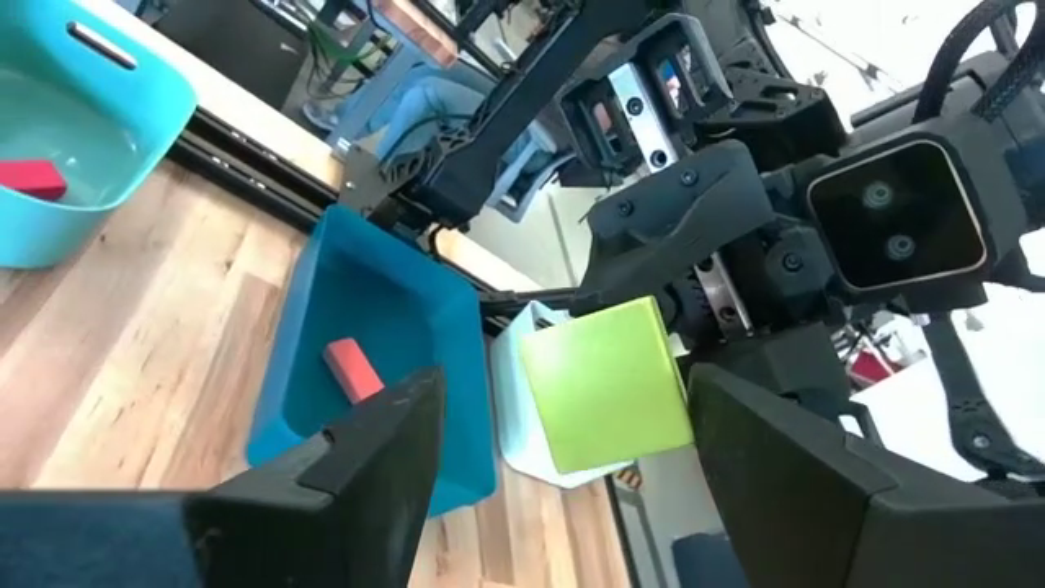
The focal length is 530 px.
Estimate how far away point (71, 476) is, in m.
0.286
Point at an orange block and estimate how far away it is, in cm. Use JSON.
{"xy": [343, 353], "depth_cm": 45.8}
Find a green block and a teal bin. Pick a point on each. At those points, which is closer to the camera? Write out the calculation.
Green block: pixel (600, 366), depth ≈ 10.8 cm
Teal bin: pixel (95, 98), depth ≈ 42.5 cm
Depths: 10.8 < 42.5
Closer: green block
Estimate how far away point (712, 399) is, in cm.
9.4
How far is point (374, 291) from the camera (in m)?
0.556
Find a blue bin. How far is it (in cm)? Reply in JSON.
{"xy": [376, 294], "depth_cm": 55.7}
